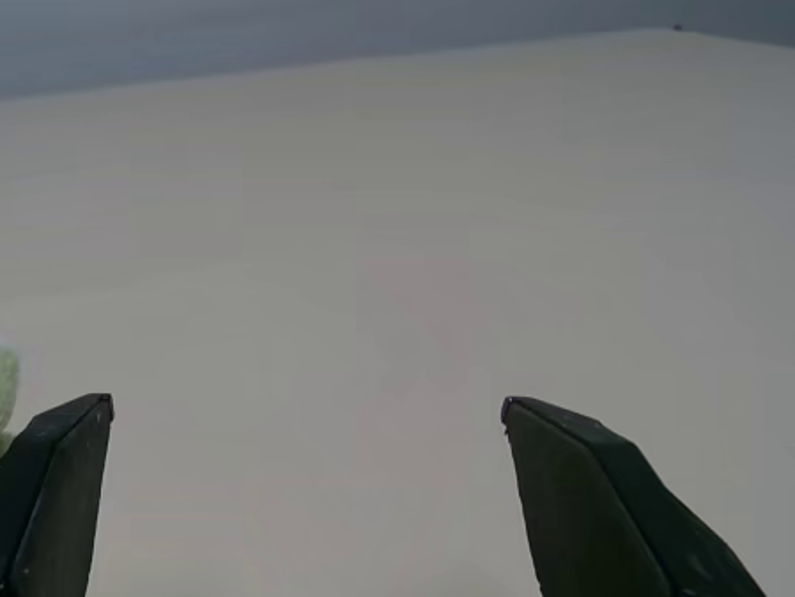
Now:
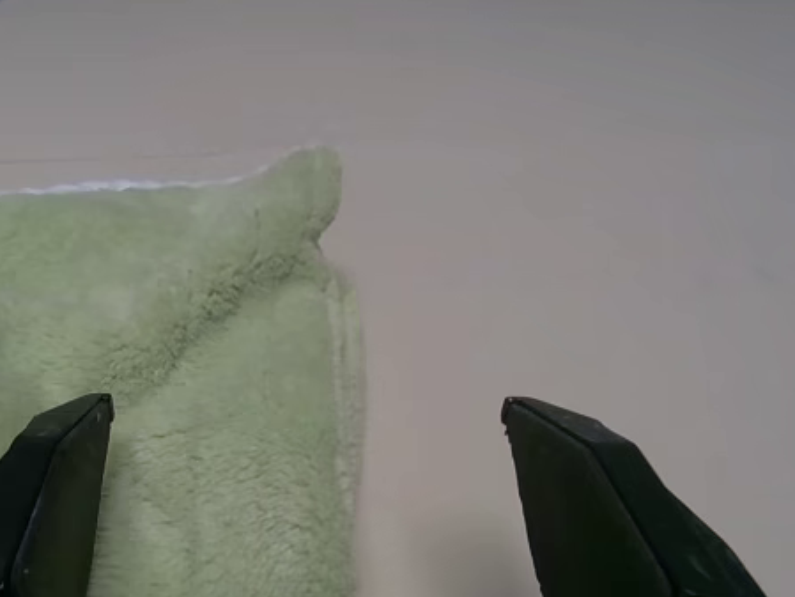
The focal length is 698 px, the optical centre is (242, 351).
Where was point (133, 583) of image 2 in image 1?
out of view
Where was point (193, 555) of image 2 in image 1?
out of view
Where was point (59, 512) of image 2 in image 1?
on the gripper
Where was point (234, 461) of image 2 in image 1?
out of view
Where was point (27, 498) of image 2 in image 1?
on the gripper
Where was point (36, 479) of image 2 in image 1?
on the gripper
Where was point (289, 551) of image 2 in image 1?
out of view
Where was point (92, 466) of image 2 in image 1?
on the gripper
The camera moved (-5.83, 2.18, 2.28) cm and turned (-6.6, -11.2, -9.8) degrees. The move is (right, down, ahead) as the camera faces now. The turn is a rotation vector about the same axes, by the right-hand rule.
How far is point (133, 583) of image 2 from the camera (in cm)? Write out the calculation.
Match in image 1: out of view, so can't triangulate
Depth ≈ 12.8 cm
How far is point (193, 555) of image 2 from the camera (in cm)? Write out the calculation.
Match in image 1: out of view, so can't triangulate
Depth ≈ 13.3 cm
